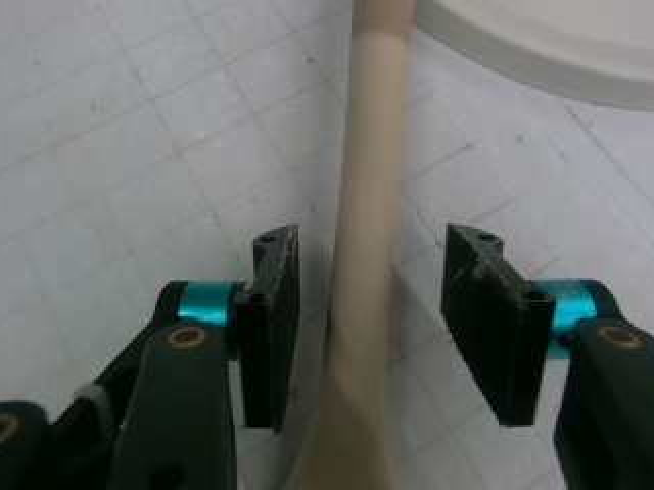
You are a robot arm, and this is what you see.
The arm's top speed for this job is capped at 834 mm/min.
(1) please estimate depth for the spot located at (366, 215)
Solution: 10 centimeters
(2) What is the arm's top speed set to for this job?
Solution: 834 mm/min
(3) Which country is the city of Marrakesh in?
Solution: Marrakesh is in Morocco.
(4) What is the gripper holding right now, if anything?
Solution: It isn't holding anything.
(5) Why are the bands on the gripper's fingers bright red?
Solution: The bands aren't red; they are a shiny teal blue.
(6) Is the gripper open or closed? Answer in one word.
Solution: Open
